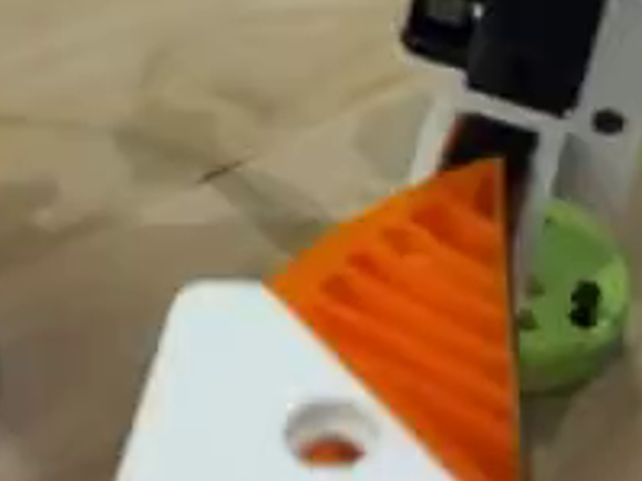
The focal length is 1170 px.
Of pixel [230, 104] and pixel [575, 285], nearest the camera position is pixel [575, 285].
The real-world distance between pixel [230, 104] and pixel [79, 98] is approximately 57 millimeters.
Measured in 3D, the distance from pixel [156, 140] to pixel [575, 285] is 168 millimeters.
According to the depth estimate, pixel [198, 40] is 500 millimeters from the camera.
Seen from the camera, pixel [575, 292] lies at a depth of 373 millimeters.
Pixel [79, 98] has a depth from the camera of 463 millimeters.
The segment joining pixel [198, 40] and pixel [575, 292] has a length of 209 millimeters.
